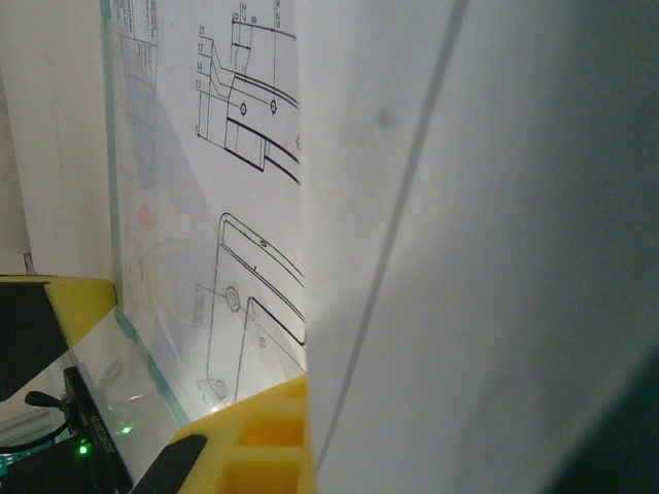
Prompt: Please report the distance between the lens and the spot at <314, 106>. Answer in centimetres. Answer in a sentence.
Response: I'd say 9.2 cm.

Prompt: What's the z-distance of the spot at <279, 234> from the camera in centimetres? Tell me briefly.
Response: Somewhere near 10.8 cm.

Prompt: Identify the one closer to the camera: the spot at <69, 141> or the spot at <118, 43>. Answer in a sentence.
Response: The closer one is the spot at <118, 43>.

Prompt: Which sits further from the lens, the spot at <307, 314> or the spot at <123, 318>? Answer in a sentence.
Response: It would be the spot at <123, 318>.

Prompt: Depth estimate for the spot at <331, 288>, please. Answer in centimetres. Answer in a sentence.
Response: It's about 9.9 cm away.

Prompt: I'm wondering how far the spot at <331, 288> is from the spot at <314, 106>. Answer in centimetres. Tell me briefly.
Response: Close to 4.3 cm.

